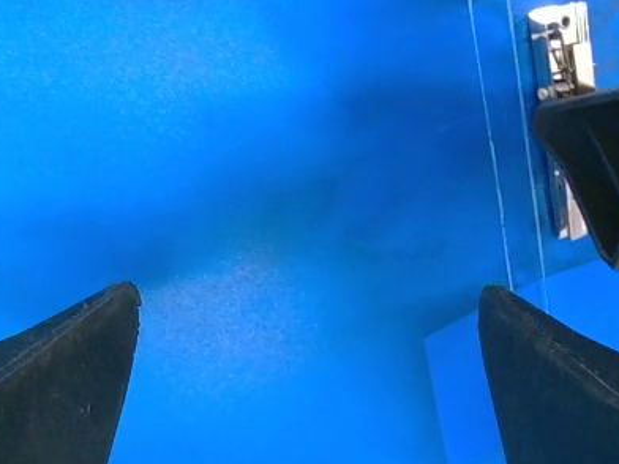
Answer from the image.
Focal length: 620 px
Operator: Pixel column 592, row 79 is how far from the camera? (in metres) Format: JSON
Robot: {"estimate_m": 0.258}
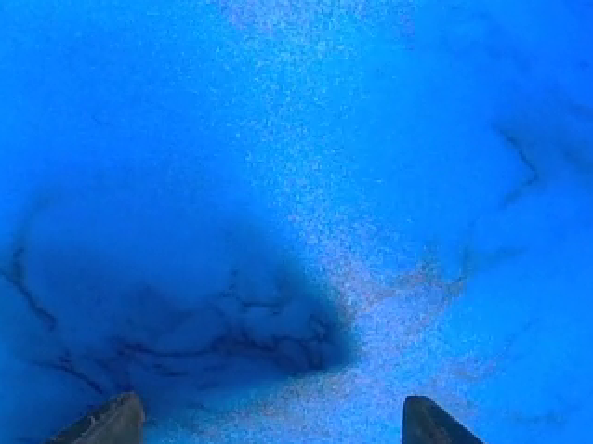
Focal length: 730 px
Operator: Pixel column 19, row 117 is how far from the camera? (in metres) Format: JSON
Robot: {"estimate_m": 0.129}
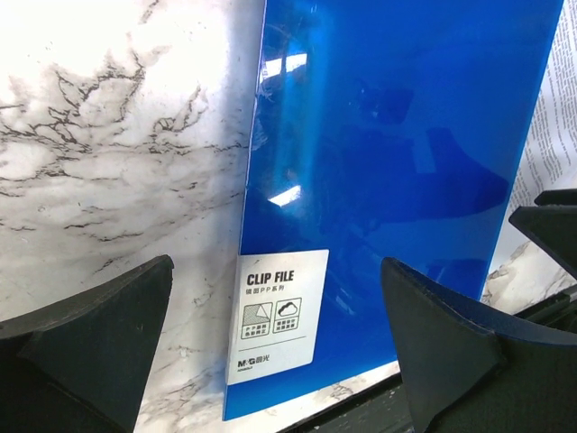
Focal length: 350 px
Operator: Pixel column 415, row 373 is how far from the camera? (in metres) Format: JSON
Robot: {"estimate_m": 0.109}
